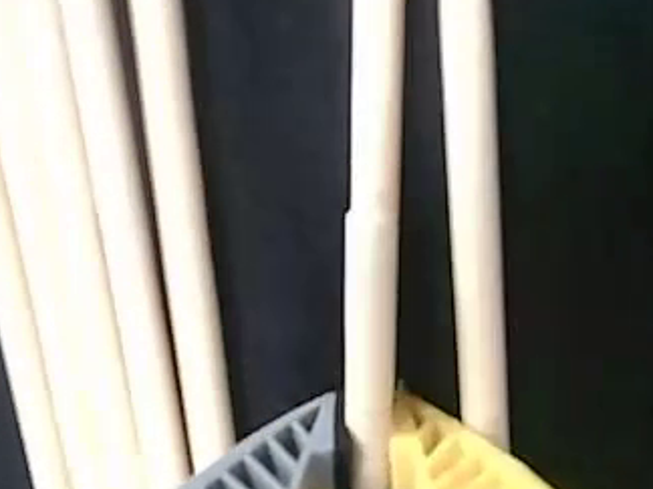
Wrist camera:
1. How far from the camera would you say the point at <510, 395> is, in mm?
134 millimetres.
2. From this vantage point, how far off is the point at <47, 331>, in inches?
6.0 inches.
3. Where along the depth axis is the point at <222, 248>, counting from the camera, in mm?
141 millimetres.
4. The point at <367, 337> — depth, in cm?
13.5 centimetres.
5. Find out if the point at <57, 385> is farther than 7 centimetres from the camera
Yep.
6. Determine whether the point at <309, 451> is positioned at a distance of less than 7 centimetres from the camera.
Nope.
